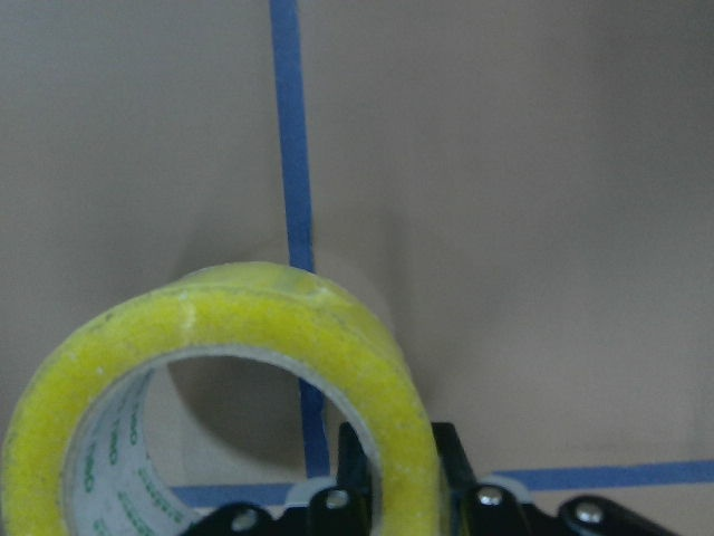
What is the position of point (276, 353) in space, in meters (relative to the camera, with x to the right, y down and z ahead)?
(-0.021, 0.021, 0.128)

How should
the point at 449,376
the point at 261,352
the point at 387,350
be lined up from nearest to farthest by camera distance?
1. the point at 261,352
2. the point at 387,350
3. the point at 449,376

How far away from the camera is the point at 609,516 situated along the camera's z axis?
0.335 ft

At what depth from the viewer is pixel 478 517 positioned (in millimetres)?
106

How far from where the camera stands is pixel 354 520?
106mm

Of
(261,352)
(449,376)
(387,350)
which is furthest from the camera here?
(449,376)

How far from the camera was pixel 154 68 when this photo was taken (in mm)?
191

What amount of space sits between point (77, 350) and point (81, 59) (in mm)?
120

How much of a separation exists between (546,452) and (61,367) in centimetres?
17.7

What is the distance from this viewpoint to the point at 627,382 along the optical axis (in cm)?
20.3

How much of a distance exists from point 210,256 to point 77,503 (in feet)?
0.308

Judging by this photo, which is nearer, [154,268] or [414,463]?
[414,463]

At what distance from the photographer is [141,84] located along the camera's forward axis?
19.2cm

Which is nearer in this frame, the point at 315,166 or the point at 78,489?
the point at 78,489

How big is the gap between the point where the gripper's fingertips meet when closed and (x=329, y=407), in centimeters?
5.4

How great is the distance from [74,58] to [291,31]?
82mm

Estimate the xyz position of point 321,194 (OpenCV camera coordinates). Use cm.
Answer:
(-1.4, -2.8, 19.6)

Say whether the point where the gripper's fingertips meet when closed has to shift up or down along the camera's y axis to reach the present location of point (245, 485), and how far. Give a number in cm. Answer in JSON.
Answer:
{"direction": "down", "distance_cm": 3.3}

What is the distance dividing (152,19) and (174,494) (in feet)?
0.615

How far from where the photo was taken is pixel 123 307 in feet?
0.429

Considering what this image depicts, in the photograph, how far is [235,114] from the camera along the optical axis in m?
0.193

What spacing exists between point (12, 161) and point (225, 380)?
118mm

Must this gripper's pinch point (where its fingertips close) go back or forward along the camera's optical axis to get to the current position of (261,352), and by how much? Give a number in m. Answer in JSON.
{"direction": "back", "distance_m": 0.032}

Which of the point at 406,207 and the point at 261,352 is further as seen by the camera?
the point at 406,207

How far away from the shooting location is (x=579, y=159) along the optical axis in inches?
7.51

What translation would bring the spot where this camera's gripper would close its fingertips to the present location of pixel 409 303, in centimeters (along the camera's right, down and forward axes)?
(0.8, -4.4, 4.1)

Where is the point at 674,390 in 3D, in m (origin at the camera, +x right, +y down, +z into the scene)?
(0.124, 0.048, 0.203)
